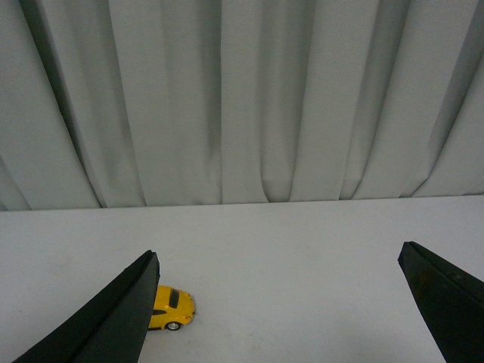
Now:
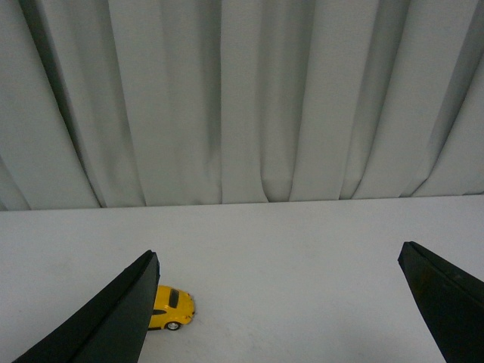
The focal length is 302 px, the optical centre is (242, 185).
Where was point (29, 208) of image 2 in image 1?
[30, 208]
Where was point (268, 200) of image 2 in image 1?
[269, 201]
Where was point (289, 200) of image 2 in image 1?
[289, 200]
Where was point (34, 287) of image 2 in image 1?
[34, 287]
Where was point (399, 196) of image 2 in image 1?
[399, 196]
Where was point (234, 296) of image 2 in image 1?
[235, 297]
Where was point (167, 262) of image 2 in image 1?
[167, 262]
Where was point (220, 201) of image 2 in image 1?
[220, 201]
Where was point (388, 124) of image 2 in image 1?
[388, 124]
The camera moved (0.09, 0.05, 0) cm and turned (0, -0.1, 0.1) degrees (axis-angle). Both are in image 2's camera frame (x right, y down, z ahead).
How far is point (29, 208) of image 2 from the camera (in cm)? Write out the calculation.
Match in image 1: (30, 208)
Lens distortion: small
With the camera's turn undone = (30, 208) rotated by (0, 0.1, -0.1) degrees = (31, 208)
Disparity in x = 31 - 29 = 2 px, too small to triangulate
Estimated depth: about 56.6 cm
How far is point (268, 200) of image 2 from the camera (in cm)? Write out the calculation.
Match in image 1: (269, 201)
Lens distortion: small
With the camera's turn undone = (269, 201) rotated by (0, 0.1, -0.1) degrees = (270, 201)
Disparity in x = 270 - 268 = 2 px, too small to triangulate
Estimated depth: about 58.1 cm
